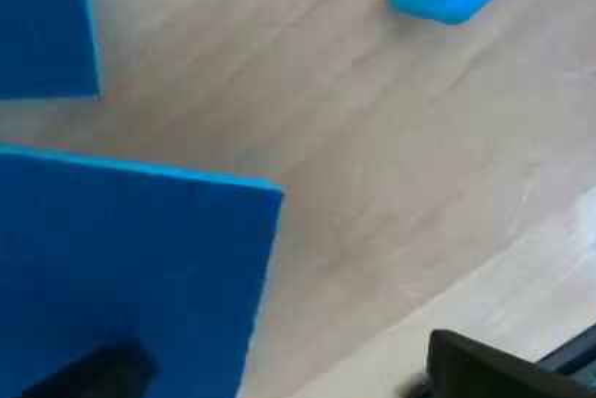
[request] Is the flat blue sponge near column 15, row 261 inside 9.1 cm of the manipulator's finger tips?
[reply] yes
